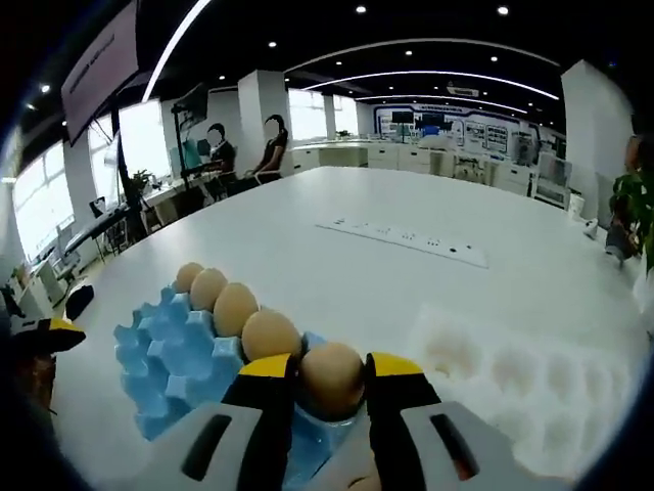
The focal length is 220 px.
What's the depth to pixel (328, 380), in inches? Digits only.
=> 3.7
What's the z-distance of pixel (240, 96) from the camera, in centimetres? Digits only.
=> 331.1
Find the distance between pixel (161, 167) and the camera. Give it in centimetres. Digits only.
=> 306.2
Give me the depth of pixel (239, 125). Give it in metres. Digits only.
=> 4.061
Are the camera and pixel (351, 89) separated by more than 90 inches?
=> Yes
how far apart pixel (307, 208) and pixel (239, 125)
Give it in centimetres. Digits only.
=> 504.9
